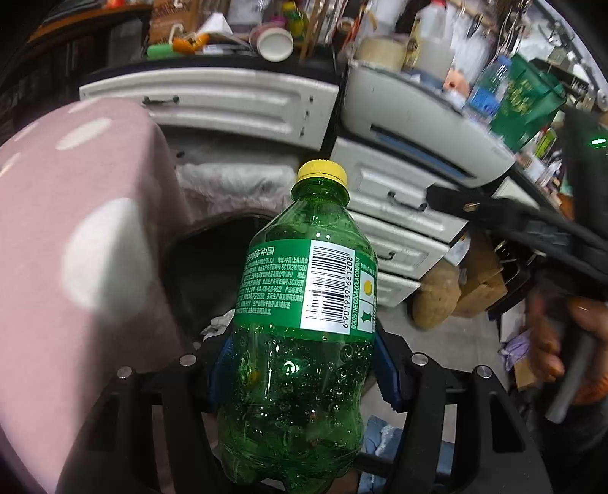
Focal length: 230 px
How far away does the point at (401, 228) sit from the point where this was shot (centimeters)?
~60.6 cm
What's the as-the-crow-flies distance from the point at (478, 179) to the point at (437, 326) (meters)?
~0.750 m
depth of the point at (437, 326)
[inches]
~36.6 in
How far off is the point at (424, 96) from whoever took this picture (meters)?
~0.307 m
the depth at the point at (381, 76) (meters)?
~0.305 m
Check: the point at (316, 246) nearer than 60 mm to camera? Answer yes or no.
no
